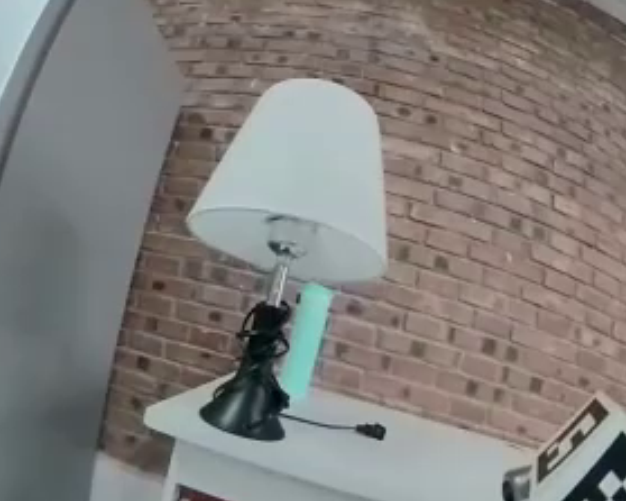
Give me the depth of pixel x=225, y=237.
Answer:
37cm
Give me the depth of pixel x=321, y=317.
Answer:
67cm
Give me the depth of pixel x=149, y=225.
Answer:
93cm
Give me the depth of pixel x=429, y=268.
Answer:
94cm
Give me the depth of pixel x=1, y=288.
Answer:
38cm
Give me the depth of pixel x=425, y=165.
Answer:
101cm
